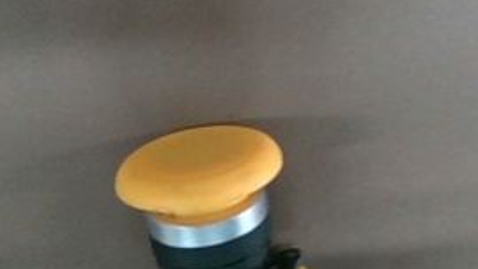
Question: How far does the yellow button extend at its longest, in cm?
Answer: Around 4.0 centimeters.

Question: How far does the yellow button lie from the point of view of this shot, in cm?
Answer: Around 16.2 centimeters.

